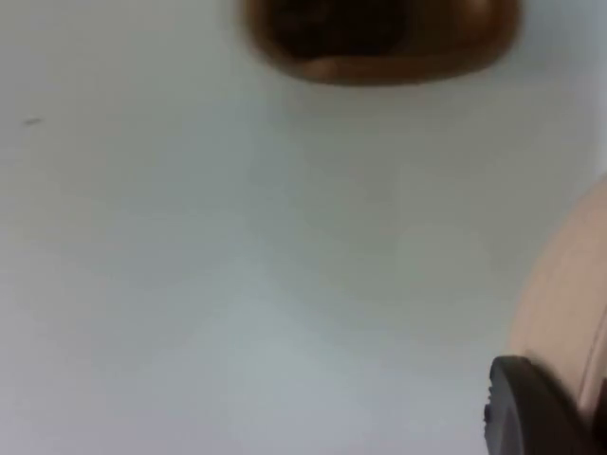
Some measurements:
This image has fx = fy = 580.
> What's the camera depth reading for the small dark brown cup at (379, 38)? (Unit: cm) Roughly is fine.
20 cm.
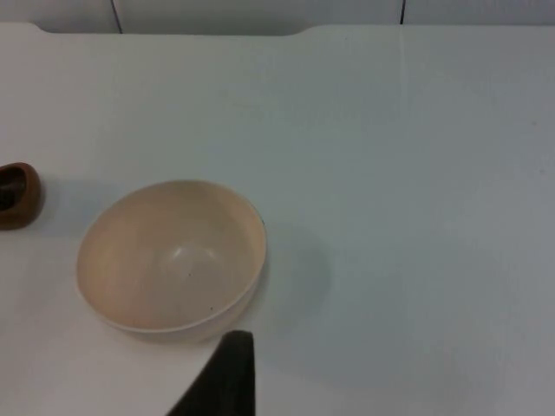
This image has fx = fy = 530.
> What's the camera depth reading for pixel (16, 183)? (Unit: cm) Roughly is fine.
53 cm.
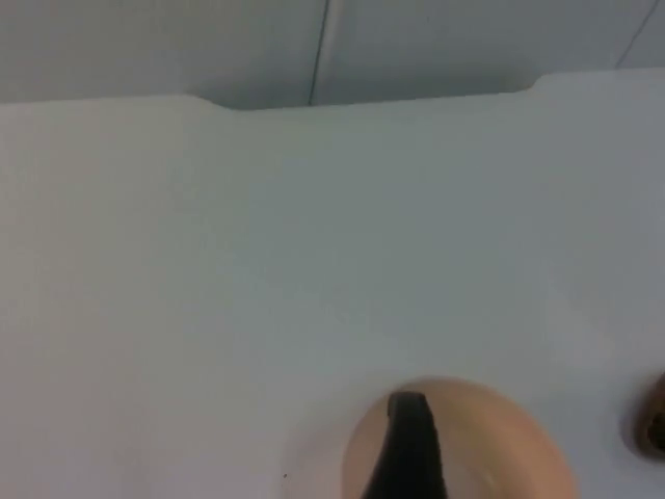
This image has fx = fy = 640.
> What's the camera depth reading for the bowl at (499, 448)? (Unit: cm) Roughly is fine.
43 cm.
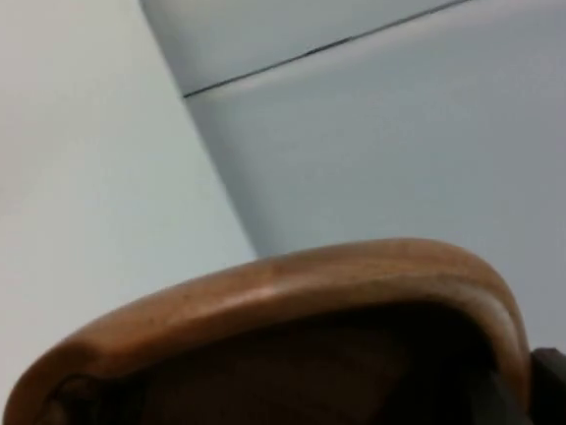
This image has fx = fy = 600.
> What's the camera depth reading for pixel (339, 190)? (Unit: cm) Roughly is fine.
57 cm.
